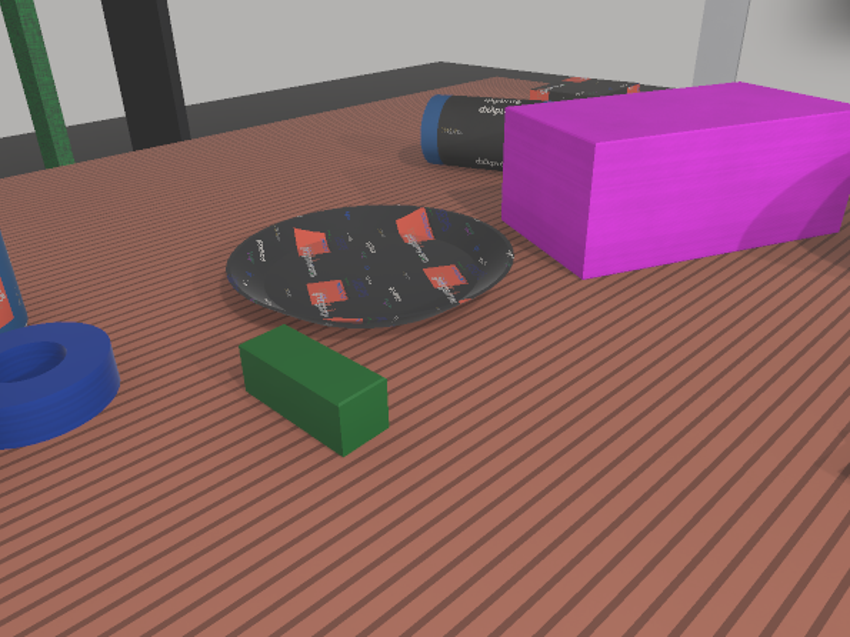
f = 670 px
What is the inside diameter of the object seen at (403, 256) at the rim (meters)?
About 0.154 m
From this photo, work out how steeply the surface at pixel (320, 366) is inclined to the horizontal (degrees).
About 0°
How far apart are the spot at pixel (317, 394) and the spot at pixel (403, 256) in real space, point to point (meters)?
About 0.171 m
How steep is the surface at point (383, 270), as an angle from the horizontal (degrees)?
About 0°
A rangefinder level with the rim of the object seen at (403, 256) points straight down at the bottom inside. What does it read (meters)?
About 0.012 m
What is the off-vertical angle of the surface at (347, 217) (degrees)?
About 53°
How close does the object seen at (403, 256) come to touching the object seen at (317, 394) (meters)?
About 0.019 m
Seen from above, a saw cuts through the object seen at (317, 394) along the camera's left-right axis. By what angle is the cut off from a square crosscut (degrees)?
About 47°
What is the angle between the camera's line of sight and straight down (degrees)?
About 61°
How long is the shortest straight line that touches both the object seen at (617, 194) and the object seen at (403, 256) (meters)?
About 0.028 m
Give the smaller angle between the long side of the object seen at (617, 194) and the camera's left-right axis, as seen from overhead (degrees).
About 20°
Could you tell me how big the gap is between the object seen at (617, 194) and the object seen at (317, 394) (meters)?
About 0.163 m
